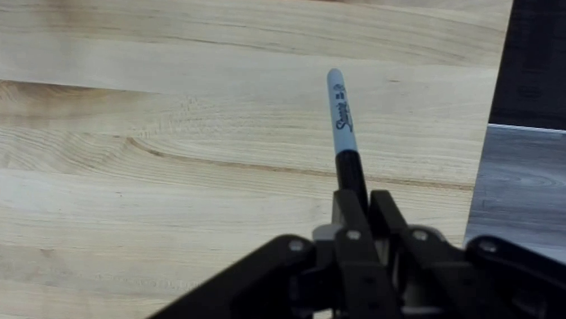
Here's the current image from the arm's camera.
point [232, 5] or the planks @ [67, 208] farther away ... the planks @ [67, 208]
closest to lens, point [509, 32] or the marker @ [342, 113] ... the marker @ [342, 113]
3D distance between the marker @ [342, 113] and point [232, 5] ... 18.7 cm
the planks @ [67, 208] ↔ point [16, 240] distance ... 7.4 cm
point [236, 200] camera range ... 39.4 cm
